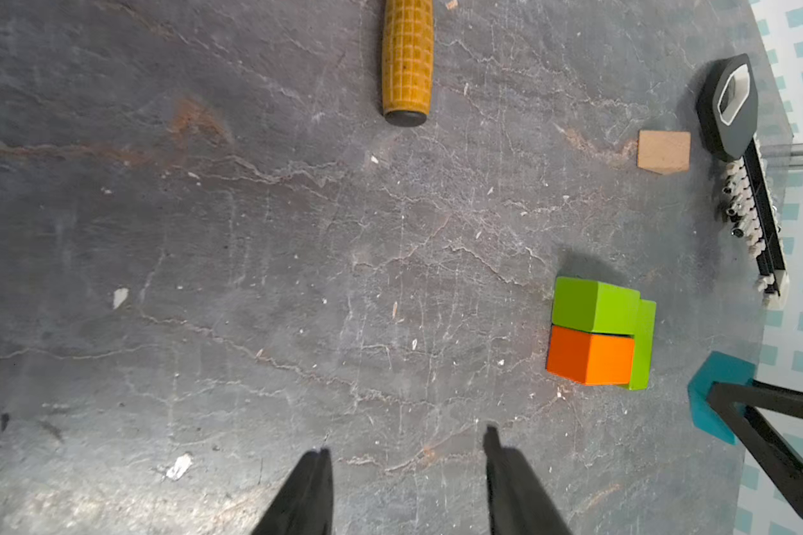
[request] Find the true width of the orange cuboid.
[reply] 30 mm
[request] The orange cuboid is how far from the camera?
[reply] 264 mm
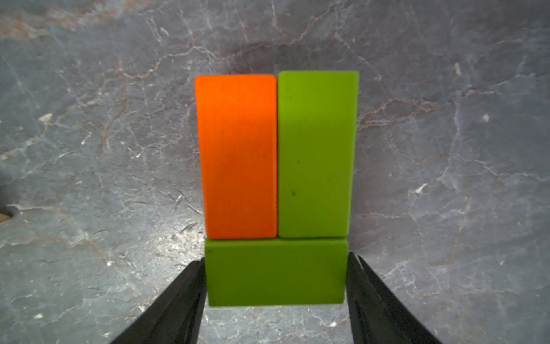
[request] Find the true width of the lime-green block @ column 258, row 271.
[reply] 30 mm
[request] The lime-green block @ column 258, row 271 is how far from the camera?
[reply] 85 mm
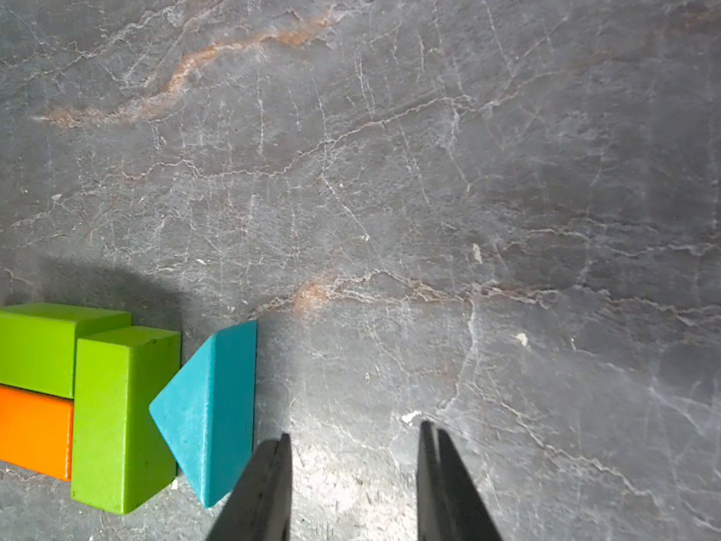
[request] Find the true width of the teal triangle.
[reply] 40 mm
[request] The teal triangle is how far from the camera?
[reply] 164 mm
